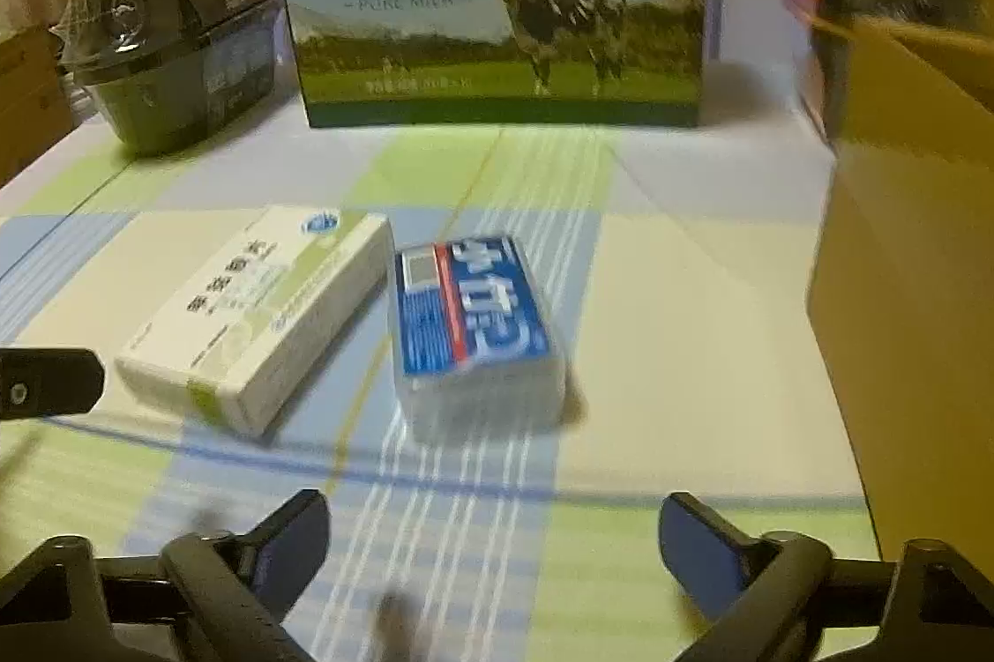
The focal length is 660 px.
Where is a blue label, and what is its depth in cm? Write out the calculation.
Pixel: (467, 309)
Edges: (398, 315), (533, 294)
Apparent size = √((533 - 398)² + (315 - 294)²) = 137 px
True size ≈ 4.7 cm
Distance from the camera = focal length · true size / apparent size = 660 · 4.7 / 137 = 22.6 cm
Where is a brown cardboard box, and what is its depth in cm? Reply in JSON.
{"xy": [2, 110], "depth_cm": 89.4}
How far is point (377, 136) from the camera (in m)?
0.421
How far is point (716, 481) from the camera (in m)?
0.201
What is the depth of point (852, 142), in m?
0.194
